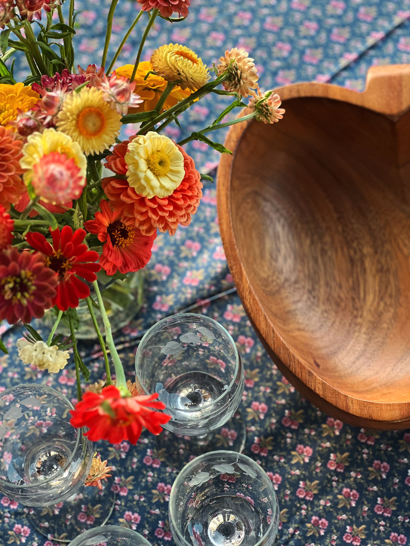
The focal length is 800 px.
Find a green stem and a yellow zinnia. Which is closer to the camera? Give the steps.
Green stem: at (112, 347), depth ≈ 46.4 cm
Yellow zinnia: at (151, 88), depth ≈ 54.0 cm
Depths: 46.4 < 54.0
Answer: green stem
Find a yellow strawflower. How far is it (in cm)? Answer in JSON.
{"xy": [89, 120], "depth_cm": 46.1}
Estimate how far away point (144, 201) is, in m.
0.493
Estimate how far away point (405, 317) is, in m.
0.736
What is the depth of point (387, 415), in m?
0.588
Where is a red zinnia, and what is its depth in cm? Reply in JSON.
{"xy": [118, 415], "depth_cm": 42.9}
